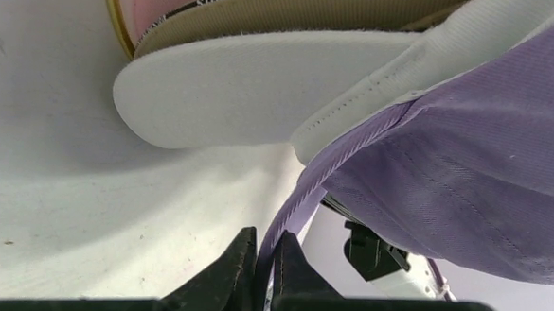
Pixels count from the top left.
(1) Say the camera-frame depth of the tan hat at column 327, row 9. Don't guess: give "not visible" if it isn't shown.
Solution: 4.1 inches.
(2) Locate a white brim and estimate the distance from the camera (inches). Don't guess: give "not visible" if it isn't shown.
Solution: column 241, row 95, 5.2 inches
